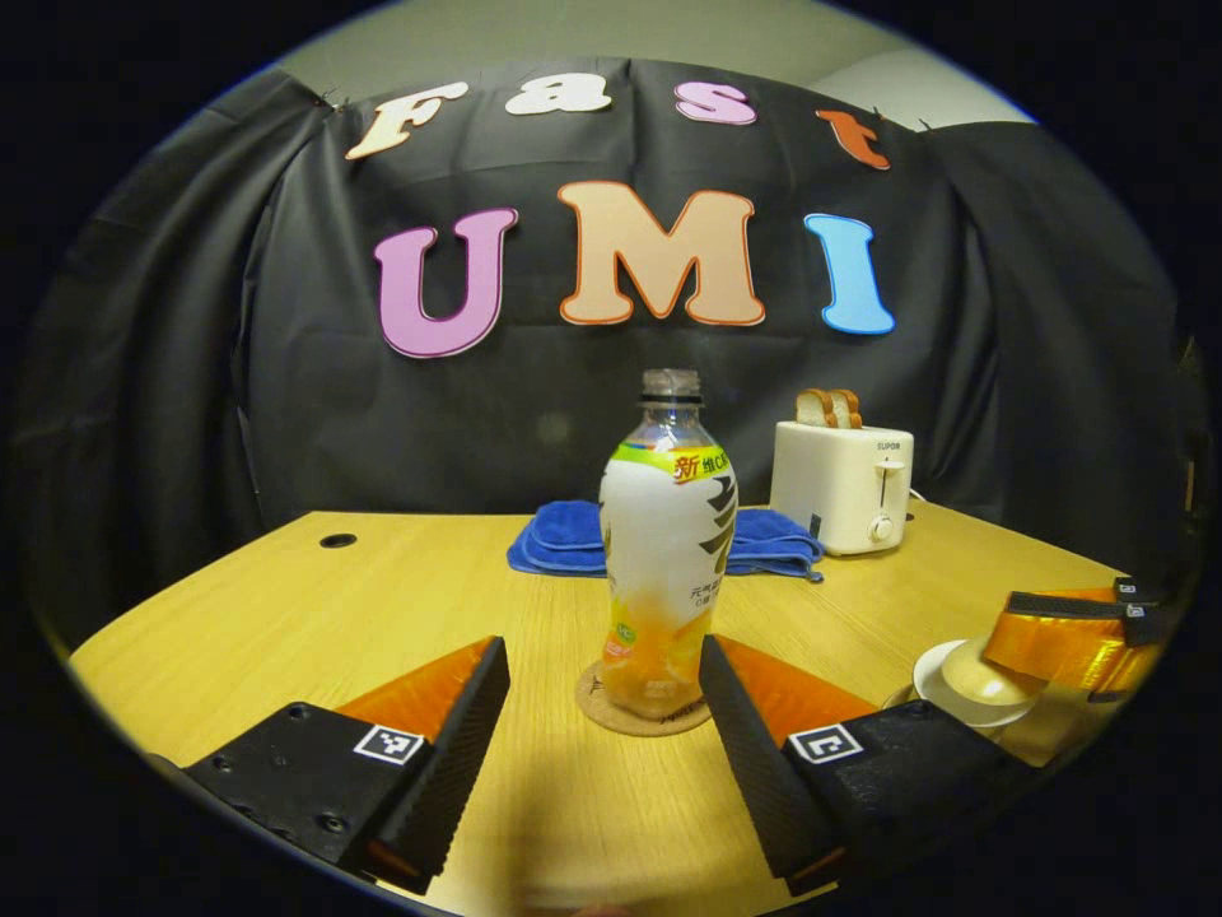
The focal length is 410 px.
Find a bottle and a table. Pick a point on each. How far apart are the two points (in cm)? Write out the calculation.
Bottle: pixel (666, 548), depth ≈ 14.8 cm
Table: pixel (327, 611), depth ≈ 28.3 cm
Gap across the image ≈ 29.5 cm
Depth gap = 28.3 - 14.8 = 13.5 cm
Total distance = √(gap across the image² + depth gap²) = √(29.5² + 13.5²) = 32.4 cm
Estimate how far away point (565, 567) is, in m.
0.396
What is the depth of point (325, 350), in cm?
57.3
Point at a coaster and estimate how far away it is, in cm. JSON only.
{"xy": [628, 724], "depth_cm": 17.8}
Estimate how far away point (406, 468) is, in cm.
64.6
